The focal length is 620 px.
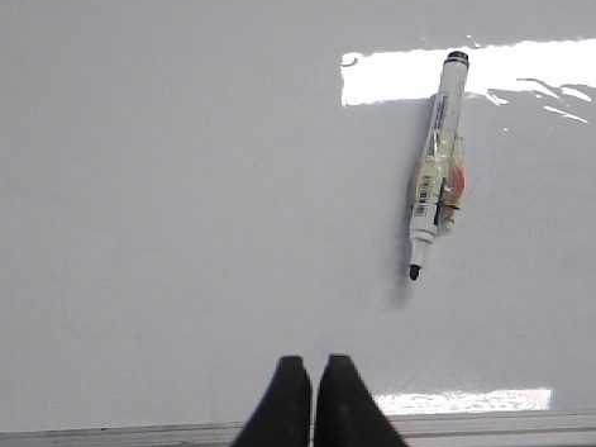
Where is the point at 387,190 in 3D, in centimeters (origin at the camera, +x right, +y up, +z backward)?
(5.2, 1.9, -35.8)

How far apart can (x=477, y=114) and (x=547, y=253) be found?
9.3 centimetres

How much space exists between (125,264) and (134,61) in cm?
12.7

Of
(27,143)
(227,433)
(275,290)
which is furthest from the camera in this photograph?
(27,143)

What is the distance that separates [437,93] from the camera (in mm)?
358

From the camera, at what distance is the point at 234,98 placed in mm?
375

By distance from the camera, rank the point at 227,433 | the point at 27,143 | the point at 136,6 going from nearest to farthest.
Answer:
the point at 227,433 < the point at 27,143 < the point at 136,6

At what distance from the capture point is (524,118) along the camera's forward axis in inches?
14.77

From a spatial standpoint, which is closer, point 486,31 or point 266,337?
point 266,337

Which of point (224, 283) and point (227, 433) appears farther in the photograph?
point (224, 283)

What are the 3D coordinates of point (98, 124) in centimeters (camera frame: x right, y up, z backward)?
(-11.6, 5.7, -36.7)

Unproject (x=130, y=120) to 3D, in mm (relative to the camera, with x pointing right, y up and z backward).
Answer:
(-98, 60, -369)

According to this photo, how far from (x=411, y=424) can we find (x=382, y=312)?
0.059 metres

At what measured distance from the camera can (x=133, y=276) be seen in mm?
339

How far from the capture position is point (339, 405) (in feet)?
0.304

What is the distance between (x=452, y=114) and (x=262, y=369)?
17.2cm

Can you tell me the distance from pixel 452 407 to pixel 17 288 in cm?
23.6

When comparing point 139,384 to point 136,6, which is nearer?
point 139,384

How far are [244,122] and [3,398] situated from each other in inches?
7.63

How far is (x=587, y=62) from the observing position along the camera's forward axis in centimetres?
38.7

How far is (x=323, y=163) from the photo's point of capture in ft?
1.190

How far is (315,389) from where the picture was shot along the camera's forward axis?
0.947 feet

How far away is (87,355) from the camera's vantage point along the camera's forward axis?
1.066ft
